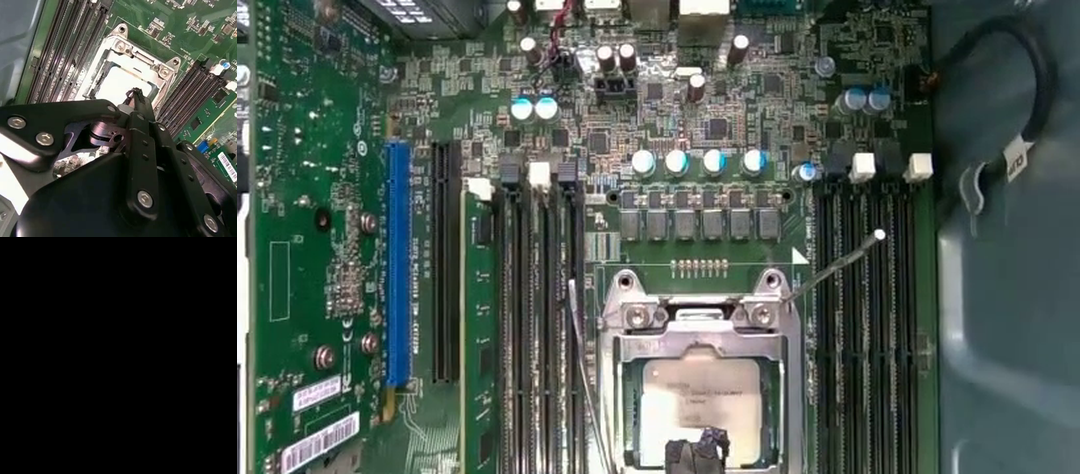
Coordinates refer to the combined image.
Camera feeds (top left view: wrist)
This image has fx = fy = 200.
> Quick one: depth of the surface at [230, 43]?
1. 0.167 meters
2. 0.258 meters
1. 0.167 meters
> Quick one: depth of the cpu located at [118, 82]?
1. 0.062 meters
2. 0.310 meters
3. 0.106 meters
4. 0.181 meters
4. 0.181 meters
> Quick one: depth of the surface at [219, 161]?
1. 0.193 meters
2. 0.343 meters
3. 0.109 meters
1. 0.193 meters
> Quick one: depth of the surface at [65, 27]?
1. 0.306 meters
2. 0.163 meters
2. 0.163 meters
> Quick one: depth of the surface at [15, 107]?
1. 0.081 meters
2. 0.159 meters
1. 0.081 meters
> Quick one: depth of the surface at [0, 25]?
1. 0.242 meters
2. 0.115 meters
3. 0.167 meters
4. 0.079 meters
2. 0.115 meters
